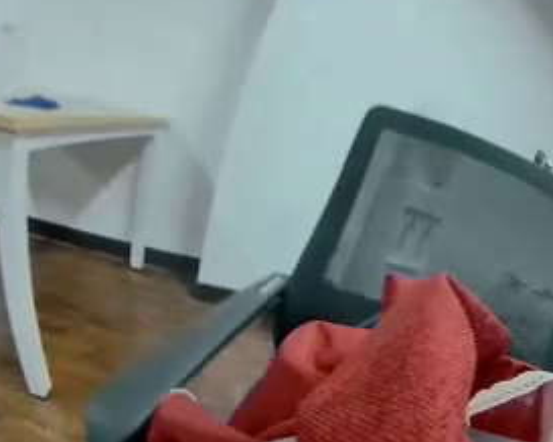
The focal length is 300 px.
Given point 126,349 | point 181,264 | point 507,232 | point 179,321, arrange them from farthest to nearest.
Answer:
point 181,264 → point 179,321 → point 126,349 → point 507,232

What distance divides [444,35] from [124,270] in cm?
213.0

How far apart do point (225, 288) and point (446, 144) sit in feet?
4.508

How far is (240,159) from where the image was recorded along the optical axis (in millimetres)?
1451

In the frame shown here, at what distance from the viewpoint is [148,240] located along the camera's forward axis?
179.3 centimetres

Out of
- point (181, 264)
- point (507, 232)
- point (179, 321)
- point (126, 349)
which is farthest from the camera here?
point (181, 264)

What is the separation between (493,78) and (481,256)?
5.510ft

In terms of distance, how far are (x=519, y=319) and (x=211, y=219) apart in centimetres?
134.6

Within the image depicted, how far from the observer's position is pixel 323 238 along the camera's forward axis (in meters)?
0.511

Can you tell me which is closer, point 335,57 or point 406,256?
point 406,256

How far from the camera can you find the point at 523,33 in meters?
1.357

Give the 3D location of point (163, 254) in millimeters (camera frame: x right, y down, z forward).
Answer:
(-630, 172, 1772)

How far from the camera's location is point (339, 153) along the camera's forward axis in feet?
4.936

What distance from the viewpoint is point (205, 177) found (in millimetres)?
1700

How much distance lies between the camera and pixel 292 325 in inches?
19.52

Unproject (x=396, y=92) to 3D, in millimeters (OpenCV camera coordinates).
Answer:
(599, -719, 1536)

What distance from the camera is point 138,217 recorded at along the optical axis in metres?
1.704

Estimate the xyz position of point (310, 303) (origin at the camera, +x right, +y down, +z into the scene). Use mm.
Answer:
(52, 133, 491)

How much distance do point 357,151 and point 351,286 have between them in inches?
9.35

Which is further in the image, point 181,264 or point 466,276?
point 181,264

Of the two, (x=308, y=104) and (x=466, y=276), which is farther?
(x=308, y=104)

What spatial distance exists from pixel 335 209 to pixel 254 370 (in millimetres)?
922

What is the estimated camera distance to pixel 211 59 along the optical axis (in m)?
1.537
